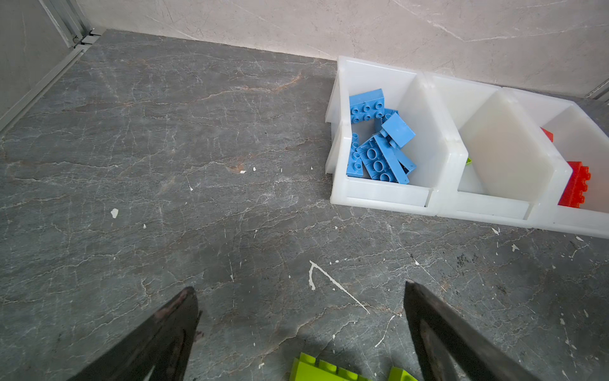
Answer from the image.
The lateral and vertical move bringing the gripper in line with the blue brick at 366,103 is 3.5 inches right and 1.7 inches up.
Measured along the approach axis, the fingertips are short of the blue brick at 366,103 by 9.5 inches.
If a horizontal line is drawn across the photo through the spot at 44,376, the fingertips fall above it.
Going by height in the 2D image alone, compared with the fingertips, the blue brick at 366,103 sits higher.
